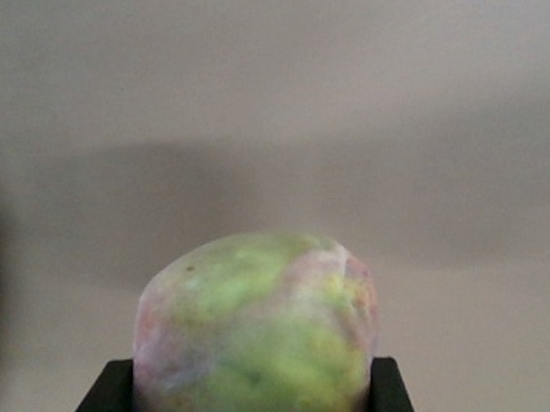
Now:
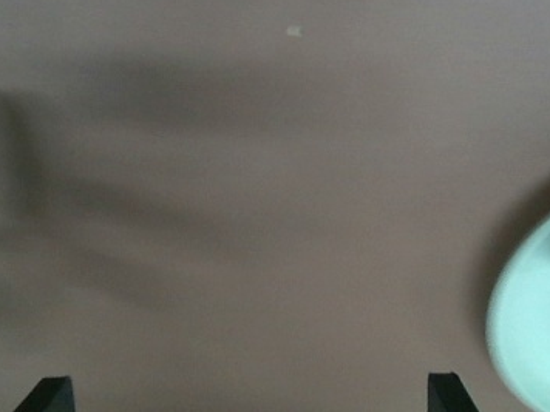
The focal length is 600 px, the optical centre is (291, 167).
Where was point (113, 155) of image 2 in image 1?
[157, 181]
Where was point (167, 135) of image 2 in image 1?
[235, 139]
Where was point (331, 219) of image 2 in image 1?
[477, 224]
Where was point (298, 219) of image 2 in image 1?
[431, 231]
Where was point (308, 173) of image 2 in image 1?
[443, 163]
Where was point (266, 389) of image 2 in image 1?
out of view
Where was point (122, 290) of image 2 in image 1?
hidden
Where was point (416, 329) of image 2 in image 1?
out of view
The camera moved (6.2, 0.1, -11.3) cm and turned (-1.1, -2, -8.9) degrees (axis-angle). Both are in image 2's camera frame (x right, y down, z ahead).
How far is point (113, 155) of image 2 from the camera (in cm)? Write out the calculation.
In image 1: (157, 181)
Lens distortion: small
With the camera's turn undone = (157, 181) rotated by (1.1, 2, 8.9) degrees = (179, 150)
Shift in x = 179 - 113 = 66 px
Pixels from centre = 179 - 291 = -112 px
Depth = (focal length * move right - pixels from centre * move ahead) / shift = (600 * 6.2 - (-112) * (-11.3)) / 66 = (3720 - 1265.6) / 66 = 2454.4 / 66 = 37.2 cm
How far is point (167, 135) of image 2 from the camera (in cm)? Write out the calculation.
In image 1: (235, 139)
Lens distortion: small
With the camera's turn undone = (235, 139) rotated by (1.1, 2, 8.9) degrees = (262, 121)
Shift in x = 262 - 167 = 95 px
Pixels from centre = 262 - 291 = -29 px
Depth = (focal length * move right - pixels from centre * move ahead) / shift = (600 * 6.2 - (-29) * (-11.3)) / 95 = (3720 - 327.7) / 95 = 3392.3 / 95 = 35.7 cm
